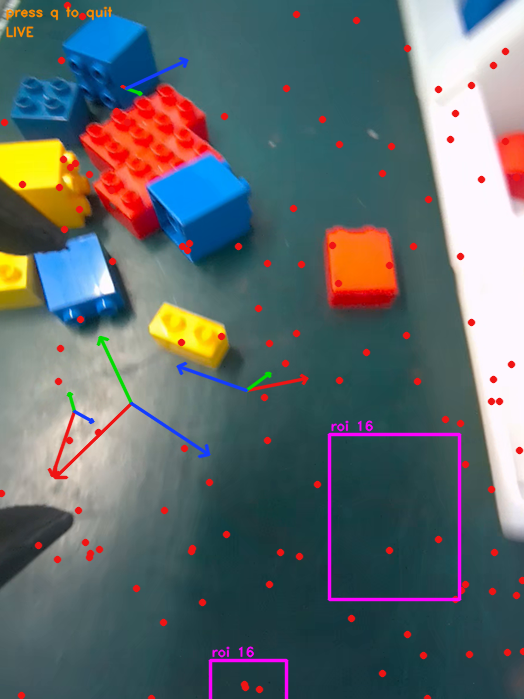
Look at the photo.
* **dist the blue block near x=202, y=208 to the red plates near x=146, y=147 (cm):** 6.5
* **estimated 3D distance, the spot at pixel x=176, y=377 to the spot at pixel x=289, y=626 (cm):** 12.0
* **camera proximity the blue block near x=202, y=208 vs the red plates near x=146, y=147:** blue block
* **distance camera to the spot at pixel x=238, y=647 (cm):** 15.5
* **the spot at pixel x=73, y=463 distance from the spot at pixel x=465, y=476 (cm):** 17.2
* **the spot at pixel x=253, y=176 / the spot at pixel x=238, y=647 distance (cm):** 24.6
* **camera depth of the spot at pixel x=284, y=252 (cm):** 22.7
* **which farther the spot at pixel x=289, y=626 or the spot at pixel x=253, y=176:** spot at pixel x=253, y=176
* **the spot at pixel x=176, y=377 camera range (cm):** 19.9
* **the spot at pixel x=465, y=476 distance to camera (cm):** 18.0
